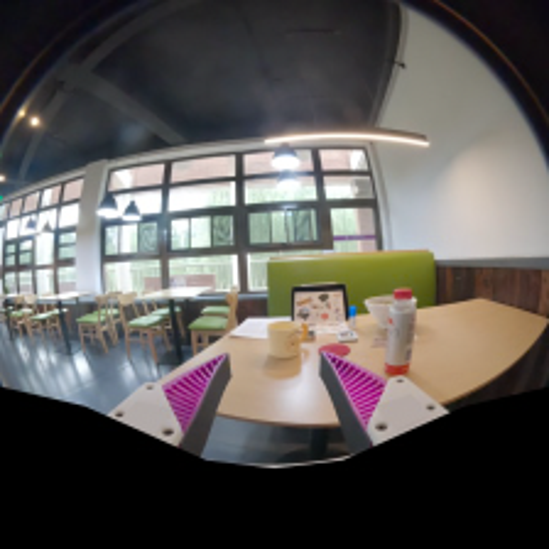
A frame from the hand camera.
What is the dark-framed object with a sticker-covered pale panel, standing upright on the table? It looks like an open laptop with stickers on its lid.
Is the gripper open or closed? It is open.
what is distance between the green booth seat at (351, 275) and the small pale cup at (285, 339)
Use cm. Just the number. 98
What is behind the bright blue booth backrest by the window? The booth backrest is green, not blue.
